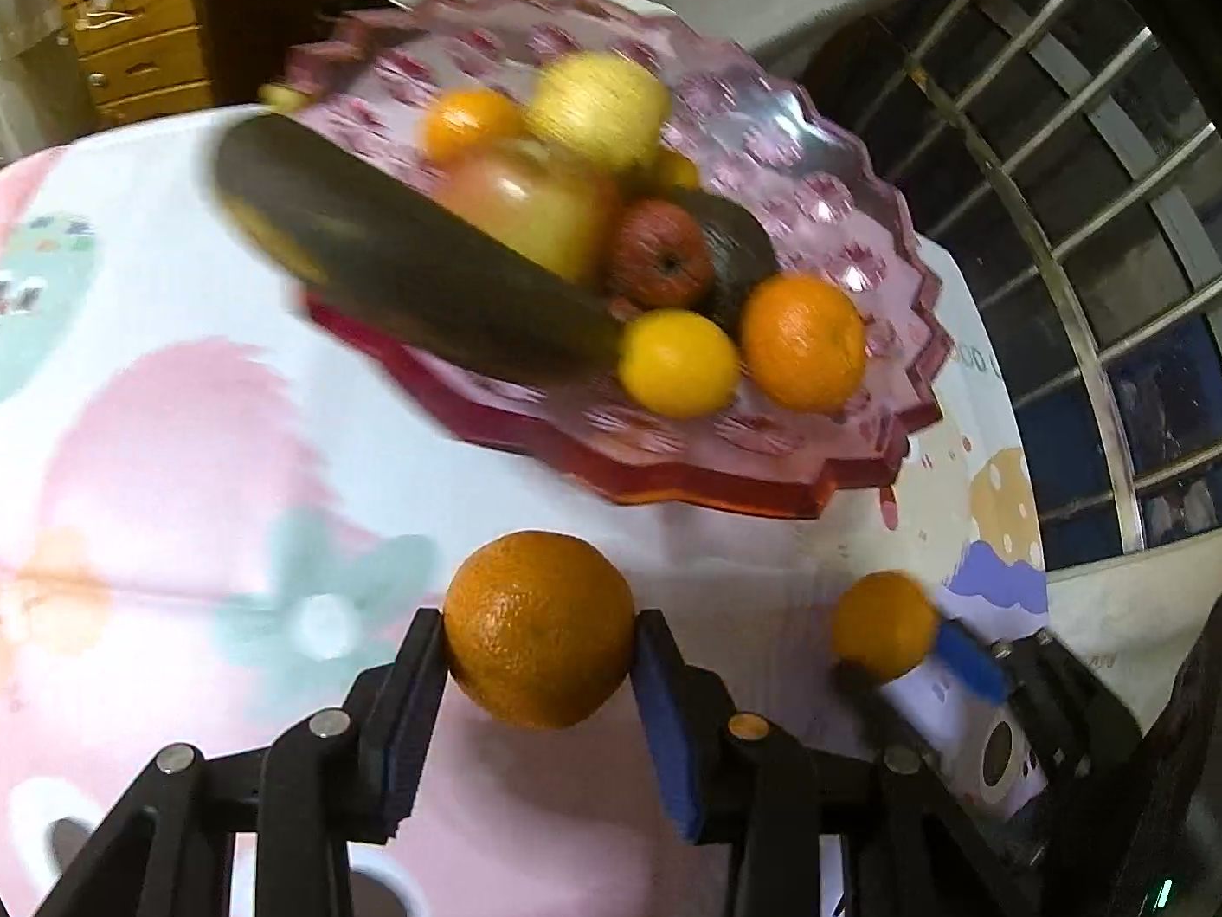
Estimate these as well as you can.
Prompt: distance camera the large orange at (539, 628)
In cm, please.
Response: Roughly 10.3 cm from the viewpoint.

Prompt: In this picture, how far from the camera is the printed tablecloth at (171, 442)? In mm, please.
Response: The depth is 163 mm.

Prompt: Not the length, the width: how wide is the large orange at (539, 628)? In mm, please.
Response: 40 mm, roughly.

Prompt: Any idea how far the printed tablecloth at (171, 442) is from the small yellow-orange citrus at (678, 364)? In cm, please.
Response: Straight line: 17.4 cm.

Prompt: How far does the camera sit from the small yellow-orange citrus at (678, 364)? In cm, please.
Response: About 14.3 cm.

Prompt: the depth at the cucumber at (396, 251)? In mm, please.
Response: Approximately 95 mm.

